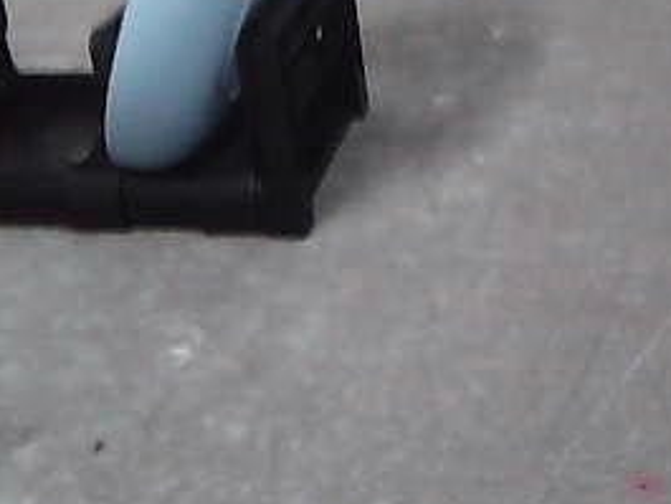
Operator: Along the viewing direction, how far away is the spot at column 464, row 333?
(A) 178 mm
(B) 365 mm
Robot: (B)
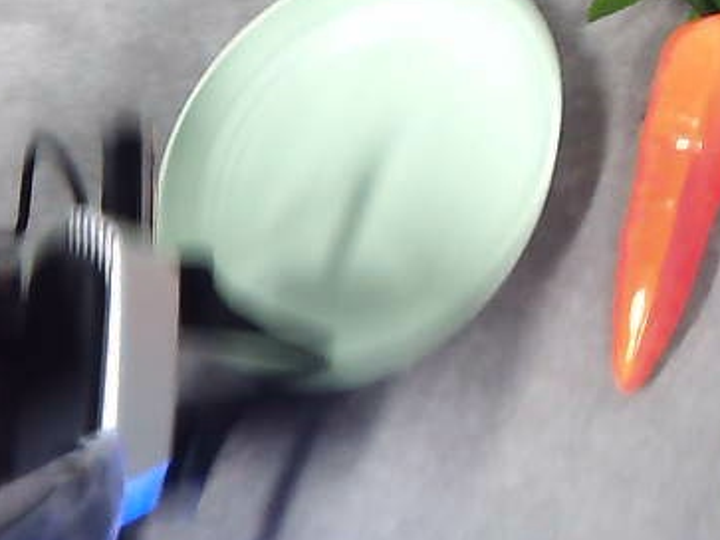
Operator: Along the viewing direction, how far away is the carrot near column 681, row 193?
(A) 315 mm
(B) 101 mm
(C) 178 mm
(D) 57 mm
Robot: (A)
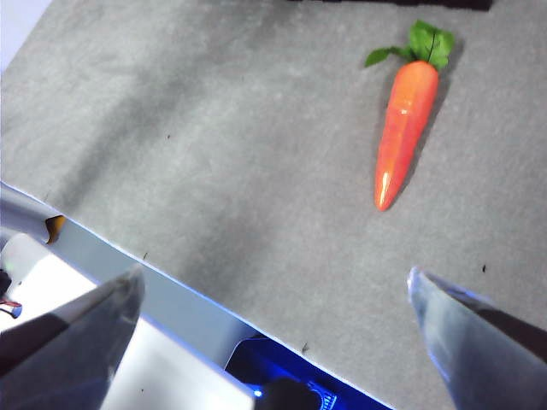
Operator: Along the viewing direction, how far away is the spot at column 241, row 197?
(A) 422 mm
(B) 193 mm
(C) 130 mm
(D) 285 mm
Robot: (A)
